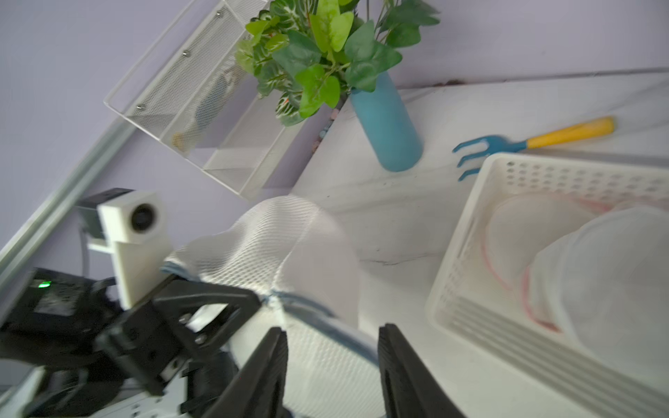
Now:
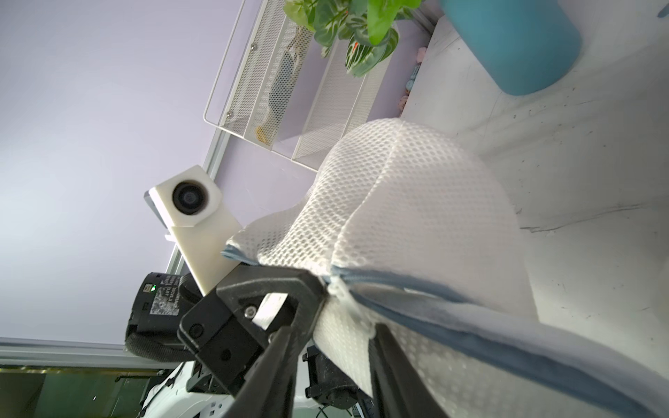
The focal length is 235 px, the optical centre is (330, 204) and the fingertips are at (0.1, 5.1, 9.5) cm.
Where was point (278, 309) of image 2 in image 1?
[216, 316]
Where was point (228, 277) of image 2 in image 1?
[159, 287]
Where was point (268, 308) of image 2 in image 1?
[205, 315]
